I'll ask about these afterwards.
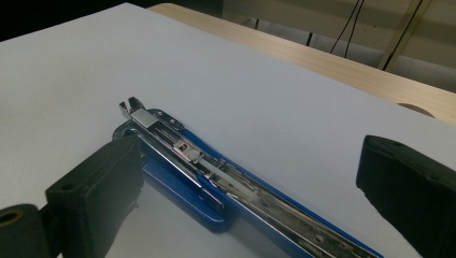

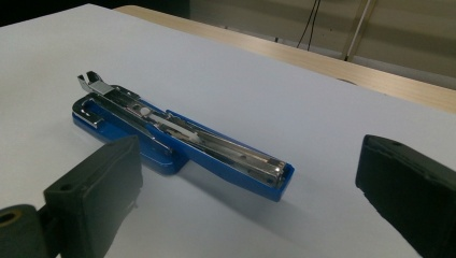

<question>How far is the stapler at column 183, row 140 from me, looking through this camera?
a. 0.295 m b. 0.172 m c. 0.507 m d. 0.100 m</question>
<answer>b</answer>
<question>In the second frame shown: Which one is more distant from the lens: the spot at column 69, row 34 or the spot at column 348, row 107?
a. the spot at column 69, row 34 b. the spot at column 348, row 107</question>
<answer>a</answer>
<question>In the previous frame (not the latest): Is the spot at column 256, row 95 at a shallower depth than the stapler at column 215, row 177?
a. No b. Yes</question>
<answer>a</answer>
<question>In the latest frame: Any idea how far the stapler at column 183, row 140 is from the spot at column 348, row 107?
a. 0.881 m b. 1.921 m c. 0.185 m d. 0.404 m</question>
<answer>c</answer>
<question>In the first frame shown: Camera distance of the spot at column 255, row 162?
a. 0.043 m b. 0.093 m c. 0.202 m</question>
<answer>c</answer>
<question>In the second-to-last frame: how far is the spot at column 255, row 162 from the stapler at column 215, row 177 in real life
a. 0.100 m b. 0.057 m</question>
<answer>b</answer>
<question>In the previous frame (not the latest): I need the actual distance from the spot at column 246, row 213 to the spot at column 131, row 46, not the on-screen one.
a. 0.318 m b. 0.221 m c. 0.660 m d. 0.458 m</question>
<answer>a</answer>
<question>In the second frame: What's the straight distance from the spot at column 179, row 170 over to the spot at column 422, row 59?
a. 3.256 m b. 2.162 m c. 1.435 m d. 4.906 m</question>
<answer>c</answer>
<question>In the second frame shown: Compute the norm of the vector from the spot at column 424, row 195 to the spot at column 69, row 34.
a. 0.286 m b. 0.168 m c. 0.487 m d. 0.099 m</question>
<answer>c</answer>
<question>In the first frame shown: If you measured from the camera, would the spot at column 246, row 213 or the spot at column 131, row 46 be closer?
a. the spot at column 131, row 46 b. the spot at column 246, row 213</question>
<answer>b</answer>
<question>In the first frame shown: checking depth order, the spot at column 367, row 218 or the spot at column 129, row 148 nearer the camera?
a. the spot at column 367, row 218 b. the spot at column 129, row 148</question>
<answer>b</answer>
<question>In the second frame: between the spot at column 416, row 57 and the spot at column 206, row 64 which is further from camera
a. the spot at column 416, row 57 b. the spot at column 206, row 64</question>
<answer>a</answer>
